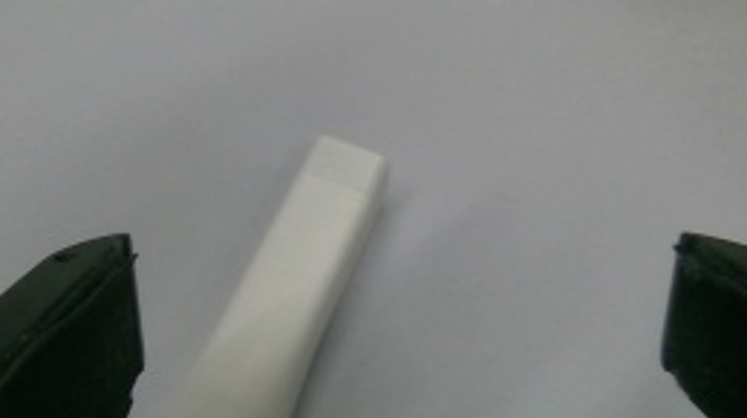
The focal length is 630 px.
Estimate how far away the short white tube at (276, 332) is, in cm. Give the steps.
Real size ~ 2.1 cm
Edge pixels: (229, 309), (317, 353)
Size in the image = sqrt((317 - 229)**2 + (353 - 309)**2) = 98 px
Depth = focal length * real size / size in the image = 630 * 2.1 / 98 = 13.5 cm
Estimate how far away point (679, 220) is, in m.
0.17
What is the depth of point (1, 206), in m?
0.17
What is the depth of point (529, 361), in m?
0.15
